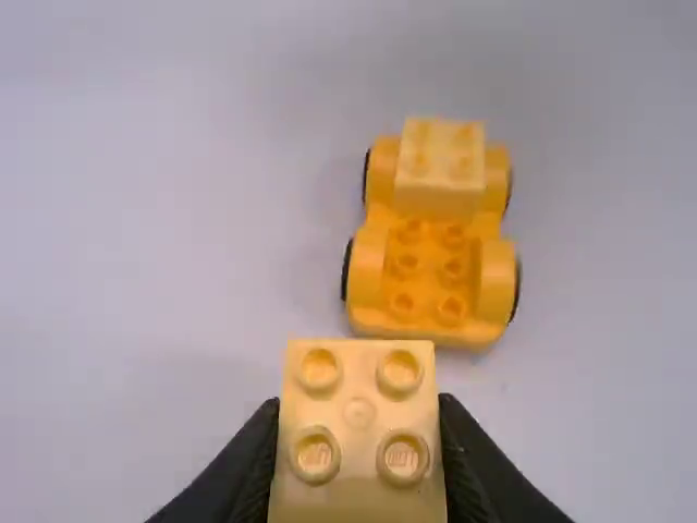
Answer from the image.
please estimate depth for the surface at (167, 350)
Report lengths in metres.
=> ~0.161 m
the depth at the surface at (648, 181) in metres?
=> ~0.200 m
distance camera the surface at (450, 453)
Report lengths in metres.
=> ~0.074 m
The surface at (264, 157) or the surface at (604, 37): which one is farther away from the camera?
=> the surface at (604, 37)
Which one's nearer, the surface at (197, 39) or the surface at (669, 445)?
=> the surface at (669, 445)
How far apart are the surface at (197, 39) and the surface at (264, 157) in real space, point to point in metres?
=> ~0.122 m
